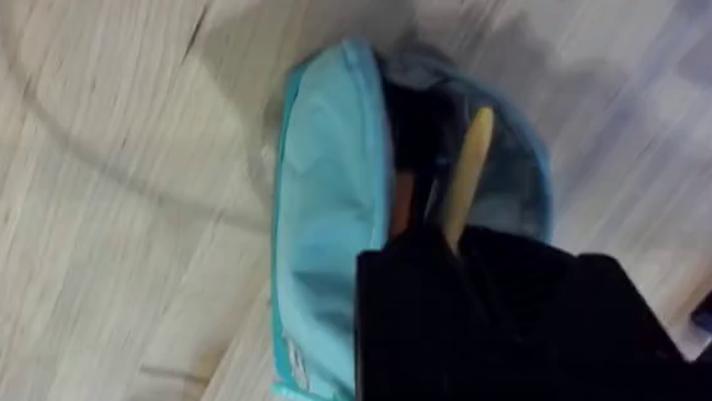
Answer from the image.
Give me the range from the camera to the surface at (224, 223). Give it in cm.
About 26.9 cm.

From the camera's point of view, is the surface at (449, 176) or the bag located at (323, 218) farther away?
Probably the surface at (449, 176).

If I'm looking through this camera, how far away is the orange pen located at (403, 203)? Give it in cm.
The depth is 23.5 cm.

